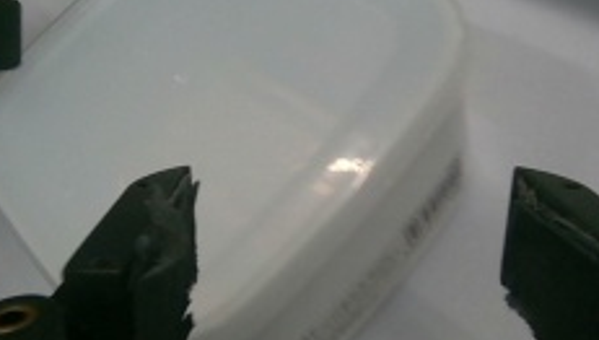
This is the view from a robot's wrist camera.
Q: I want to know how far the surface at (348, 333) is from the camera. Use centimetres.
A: 16.4 centimeters, roughly.
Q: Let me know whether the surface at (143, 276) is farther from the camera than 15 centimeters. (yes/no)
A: No
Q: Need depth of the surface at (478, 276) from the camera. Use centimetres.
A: Maybe 16.0 centimeters.
